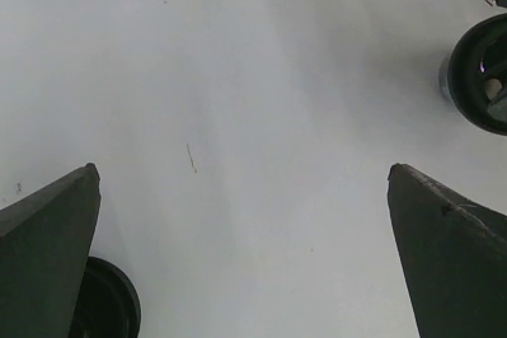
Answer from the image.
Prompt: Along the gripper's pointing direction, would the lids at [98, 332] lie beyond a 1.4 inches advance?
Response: no

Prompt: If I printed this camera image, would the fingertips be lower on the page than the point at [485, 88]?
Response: yes

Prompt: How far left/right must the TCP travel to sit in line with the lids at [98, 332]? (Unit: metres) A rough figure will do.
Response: left: 0.09 metres

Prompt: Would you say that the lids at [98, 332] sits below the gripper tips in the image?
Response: yes

